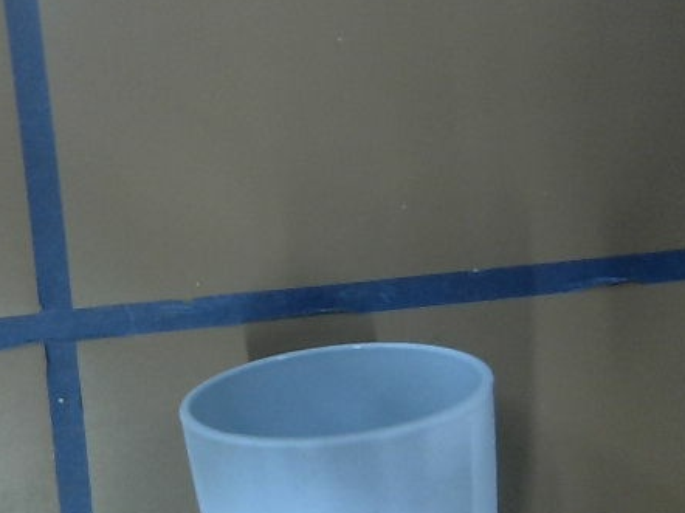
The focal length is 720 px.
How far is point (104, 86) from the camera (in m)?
0.218
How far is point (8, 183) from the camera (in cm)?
21.9
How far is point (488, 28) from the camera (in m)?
0.221
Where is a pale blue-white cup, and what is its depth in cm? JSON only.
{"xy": [343, 468], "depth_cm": 14.9}
